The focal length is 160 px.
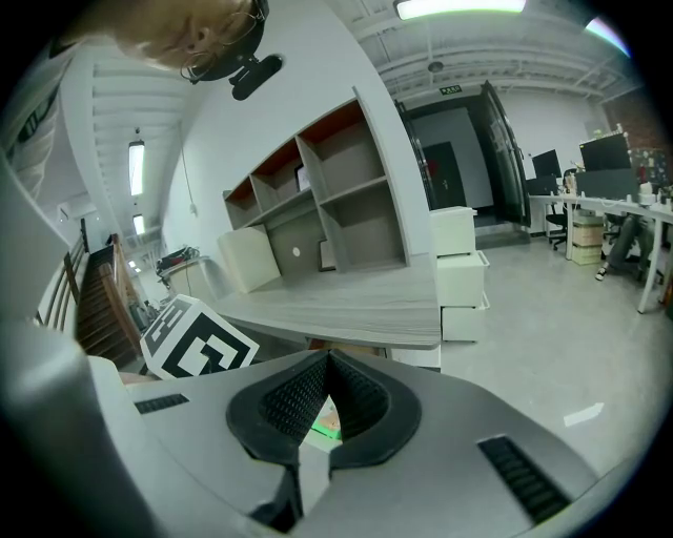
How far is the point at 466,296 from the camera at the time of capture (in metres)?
0.726

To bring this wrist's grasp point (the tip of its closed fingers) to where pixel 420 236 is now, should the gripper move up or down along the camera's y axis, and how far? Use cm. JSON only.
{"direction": "up", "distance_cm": 17.1}

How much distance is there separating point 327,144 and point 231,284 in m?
1.398

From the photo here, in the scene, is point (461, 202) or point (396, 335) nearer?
point (396, 335)

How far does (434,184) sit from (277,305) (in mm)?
4118

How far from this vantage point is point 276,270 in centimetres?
90.7

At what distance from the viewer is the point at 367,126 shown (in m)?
0.455

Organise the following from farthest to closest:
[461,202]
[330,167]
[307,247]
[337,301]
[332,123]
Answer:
1. [461,202]
2. [307,247]
3. [330,167]
4. [332,123]
5. [337,301]

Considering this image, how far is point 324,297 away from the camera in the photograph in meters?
0.431

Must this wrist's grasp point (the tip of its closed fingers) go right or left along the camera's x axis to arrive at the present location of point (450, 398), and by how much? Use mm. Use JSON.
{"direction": "right", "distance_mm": 52}

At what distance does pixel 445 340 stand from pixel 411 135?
3773 millimetres

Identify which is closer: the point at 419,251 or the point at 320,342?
the point at 320,342

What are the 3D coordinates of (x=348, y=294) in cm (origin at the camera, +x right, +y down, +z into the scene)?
(3.8, 6.6, 40.7)

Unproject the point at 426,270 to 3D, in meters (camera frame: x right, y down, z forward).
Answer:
(0.252, 0.004, 0.397)

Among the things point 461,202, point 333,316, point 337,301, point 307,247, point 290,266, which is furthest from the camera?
point 461,202

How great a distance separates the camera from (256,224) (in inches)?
31.22

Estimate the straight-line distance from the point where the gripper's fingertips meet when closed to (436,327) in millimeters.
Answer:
187

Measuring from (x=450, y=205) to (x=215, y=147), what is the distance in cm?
424.4

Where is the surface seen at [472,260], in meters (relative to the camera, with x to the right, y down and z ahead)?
(0.760, -0.050, 0.708)

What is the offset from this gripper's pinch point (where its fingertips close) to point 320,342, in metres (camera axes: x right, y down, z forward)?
(-0.030, 0.144, 0.299)

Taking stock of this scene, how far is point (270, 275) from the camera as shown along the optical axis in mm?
873

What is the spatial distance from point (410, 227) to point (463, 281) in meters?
0.497

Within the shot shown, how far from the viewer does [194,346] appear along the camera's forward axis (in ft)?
0.277

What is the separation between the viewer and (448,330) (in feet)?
2.744

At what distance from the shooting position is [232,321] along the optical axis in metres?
0.489

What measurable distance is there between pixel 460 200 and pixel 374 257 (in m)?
3.854

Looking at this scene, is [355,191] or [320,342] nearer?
[320,342]
